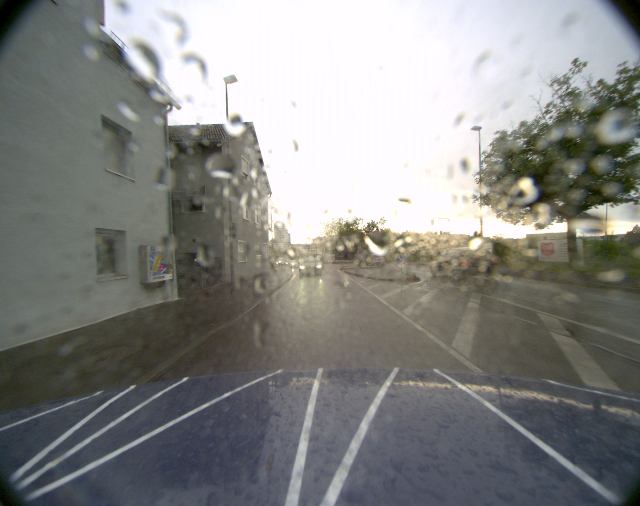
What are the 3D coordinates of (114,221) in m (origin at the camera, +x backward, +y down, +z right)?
(-5.46, -0.83, -5.02)

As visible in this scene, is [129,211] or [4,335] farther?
[129,211]

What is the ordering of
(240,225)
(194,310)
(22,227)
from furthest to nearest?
(240,225) > (194,310) > (22,227)

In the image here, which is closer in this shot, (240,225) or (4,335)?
(4,335)

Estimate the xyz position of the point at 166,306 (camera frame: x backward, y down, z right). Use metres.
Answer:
(-6.95, 1.59, -4.80)

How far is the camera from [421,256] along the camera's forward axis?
49.9 metres

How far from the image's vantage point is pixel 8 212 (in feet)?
11.9

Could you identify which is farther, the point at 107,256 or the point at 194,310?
the point at 194,310

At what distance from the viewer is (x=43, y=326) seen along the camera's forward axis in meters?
4.05

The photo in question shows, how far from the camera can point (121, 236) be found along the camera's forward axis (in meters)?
5.63

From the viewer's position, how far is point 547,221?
11.4 meters

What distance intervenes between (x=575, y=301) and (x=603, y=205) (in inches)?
262

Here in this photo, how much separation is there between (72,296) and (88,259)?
0.79 meters

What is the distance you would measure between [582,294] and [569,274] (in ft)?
8.98

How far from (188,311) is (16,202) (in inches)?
157

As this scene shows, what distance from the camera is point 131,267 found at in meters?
5.93

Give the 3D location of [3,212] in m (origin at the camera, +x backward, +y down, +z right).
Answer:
(-3.57, -0.69, -5.04)

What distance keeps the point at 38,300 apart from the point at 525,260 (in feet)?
82.8

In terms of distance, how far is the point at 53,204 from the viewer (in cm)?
423

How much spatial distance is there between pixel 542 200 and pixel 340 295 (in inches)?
389

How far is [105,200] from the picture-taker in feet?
17.1

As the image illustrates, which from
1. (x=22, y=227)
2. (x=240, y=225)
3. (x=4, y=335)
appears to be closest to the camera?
(x=4, y=335)

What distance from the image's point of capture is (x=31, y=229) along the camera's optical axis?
3.91 meters
